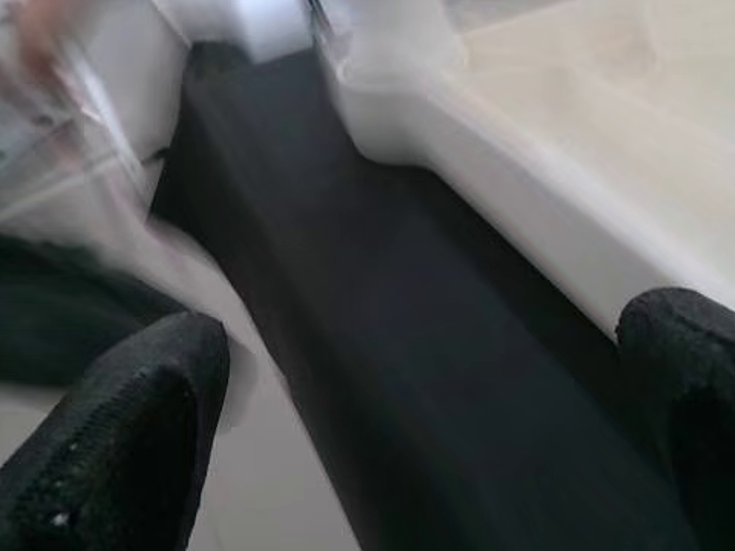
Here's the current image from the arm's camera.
1. From this vantage point, how far off is the spot at (55,440)?
I'd estimate 0.066 m.
2. distance camera the spot at (470,397)
The camera is 0.170 m from the spot at (470,397).
3. What depth does the camera see the spot at (663,256) at?
I'd say 0.137 m.
4. depth of the spot at (686,378)
Roughly 0.080 m.
5. What's the distance to the spot at (472,199) from the camera position?
Looks like 0.216 m.
6. How far is the spot at (472,199) away from the spot at (663,256)?
That's roughly 0.088 m.
7. From where this photo was taken, how far away is the spot at (506,400)?
Estimated at 0.167 m.
8. What's the depth to the spot at (378,334)?
The depth is 0.194 m.
